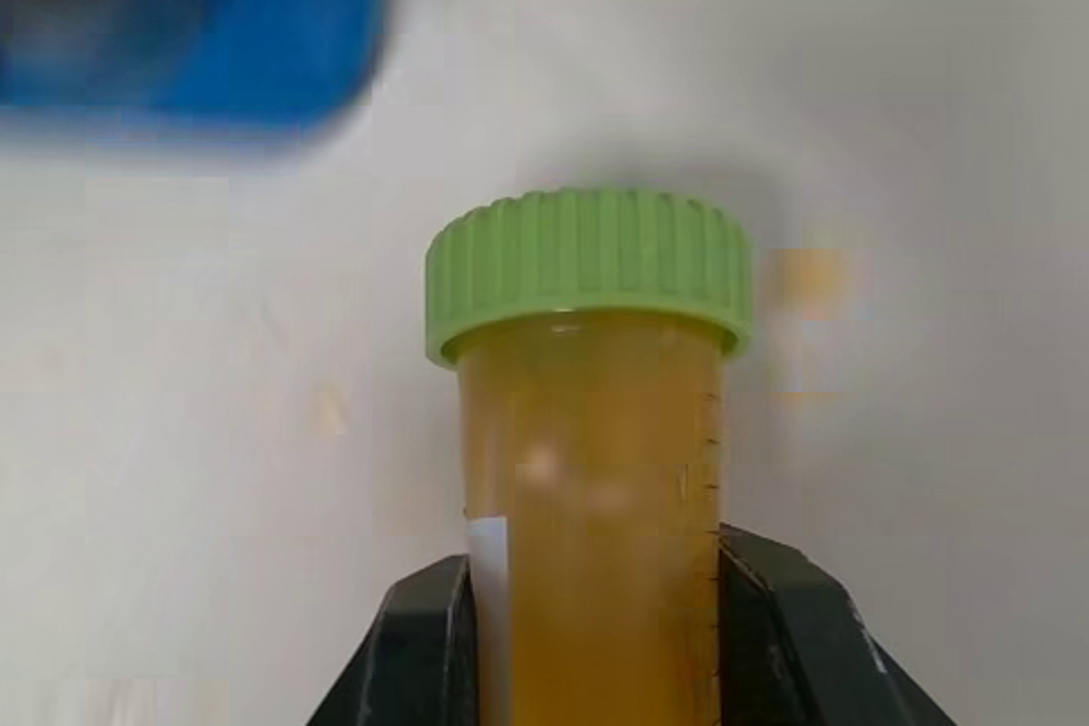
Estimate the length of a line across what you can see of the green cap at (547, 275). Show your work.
True size ≈ 3.2 cm
Endpoints: (426, 280), (748, 267)
Size in pixels = sqrt((748 - 426)^2 + (280 - 267)^2) = 322 px
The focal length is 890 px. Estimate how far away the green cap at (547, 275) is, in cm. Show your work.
Depth = focal length * true size / size in pixels = 890 * 3.2 / 322 = 8.8 cm
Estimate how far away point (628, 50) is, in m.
0.12
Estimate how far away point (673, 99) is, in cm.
11.4
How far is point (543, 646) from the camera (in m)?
0.08
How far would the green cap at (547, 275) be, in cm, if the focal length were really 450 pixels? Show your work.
Depth = focal length * true size / size in pixels = 450 * 3.2 / 322 = 4.5 cm
